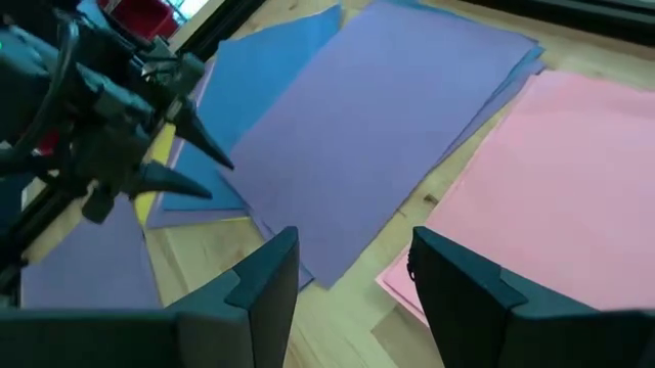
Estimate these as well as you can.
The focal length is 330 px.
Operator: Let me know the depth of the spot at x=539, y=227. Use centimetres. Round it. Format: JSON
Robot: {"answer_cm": 24}
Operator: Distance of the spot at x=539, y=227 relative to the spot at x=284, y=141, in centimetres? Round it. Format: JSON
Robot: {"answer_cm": 28}
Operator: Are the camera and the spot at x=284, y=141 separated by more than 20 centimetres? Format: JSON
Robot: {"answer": true}
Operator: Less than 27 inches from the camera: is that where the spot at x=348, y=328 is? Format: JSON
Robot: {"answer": true}
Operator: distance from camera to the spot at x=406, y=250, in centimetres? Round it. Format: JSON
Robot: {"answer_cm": 28}
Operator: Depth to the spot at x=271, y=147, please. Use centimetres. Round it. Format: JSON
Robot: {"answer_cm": 41}
